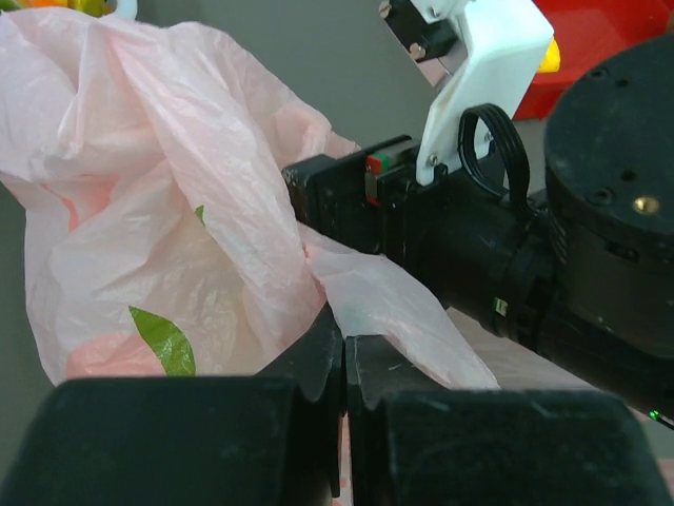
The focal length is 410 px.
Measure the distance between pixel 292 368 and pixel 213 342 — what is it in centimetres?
11.2

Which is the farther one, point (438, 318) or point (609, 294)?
point (438, 318)

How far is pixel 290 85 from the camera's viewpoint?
43.3 centimetres

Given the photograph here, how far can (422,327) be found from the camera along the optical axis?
13.3 cm

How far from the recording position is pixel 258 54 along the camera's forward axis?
44.3cm

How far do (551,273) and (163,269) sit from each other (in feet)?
0.530

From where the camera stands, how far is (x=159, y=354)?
0.599 feet

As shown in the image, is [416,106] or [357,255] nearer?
[357,255]

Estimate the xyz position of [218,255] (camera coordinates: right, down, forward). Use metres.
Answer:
(-0.057, 0.001, 0.189)

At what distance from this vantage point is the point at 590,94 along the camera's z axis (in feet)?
0.291

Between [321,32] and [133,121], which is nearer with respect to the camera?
[133,121]

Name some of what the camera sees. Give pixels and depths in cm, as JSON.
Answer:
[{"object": "crinkled pink plastic bag", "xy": [159, 210], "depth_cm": 18.8}]

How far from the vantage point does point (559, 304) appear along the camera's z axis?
13.9 cm

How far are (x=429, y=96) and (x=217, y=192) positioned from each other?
366 mm

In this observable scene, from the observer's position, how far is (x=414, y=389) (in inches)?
3.01

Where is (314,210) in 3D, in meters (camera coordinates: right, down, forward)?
(-0.010, -0.016, 0.151)

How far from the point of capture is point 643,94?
0.084 metres

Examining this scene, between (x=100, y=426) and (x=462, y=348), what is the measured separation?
0.120 m
